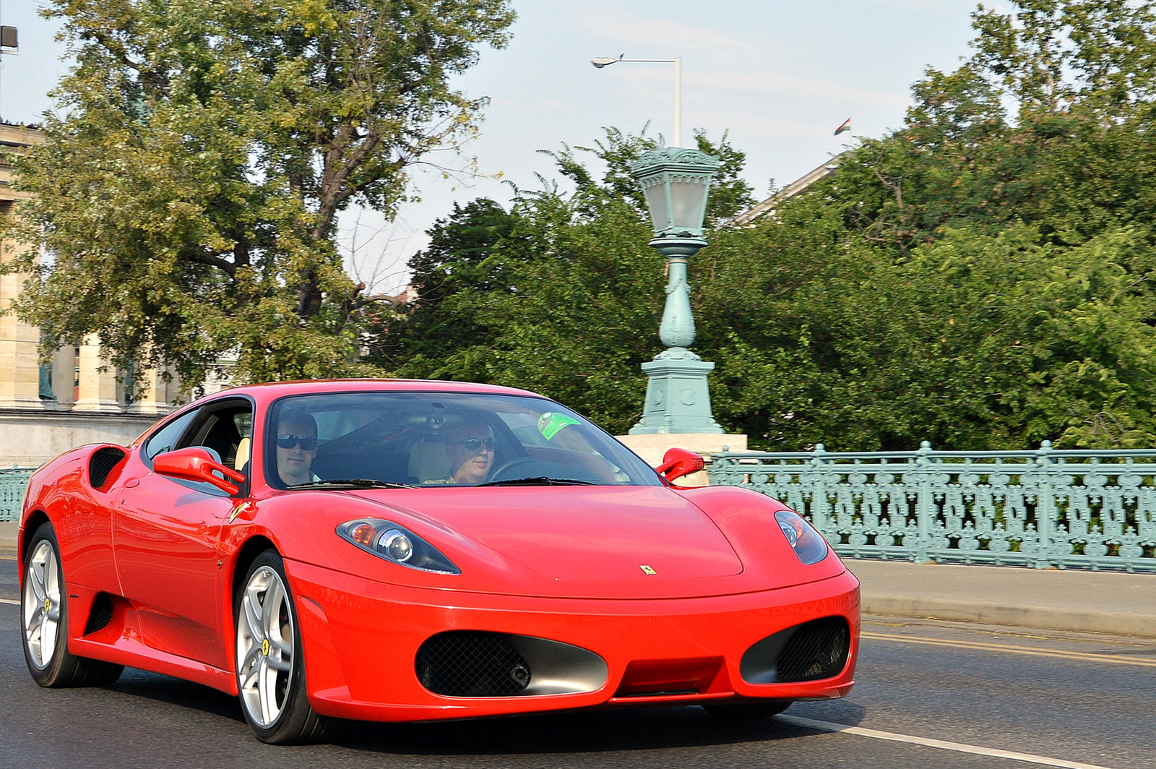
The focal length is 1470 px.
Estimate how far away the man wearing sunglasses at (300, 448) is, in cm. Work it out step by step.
Edges: (295, 411), (298, 484)
True size: about 29.0 cm
Apparent size = sqrt((298 - 295)^2 + (484 - 411)^2) = 73 px
Distance = focal length * true size / apparent size = 1470 * 29.0 / 73 = 584.0 cm
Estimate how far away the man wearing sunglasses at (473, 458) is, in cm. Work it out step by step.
Edges: (470, 422), (470, 483)
True size: about 25.1 cm
Apparent size = 483 - 422 = 61 px
Distance = focal length * true size / apparent size = 1470 * 25.1 / 61 = 604.9 cm
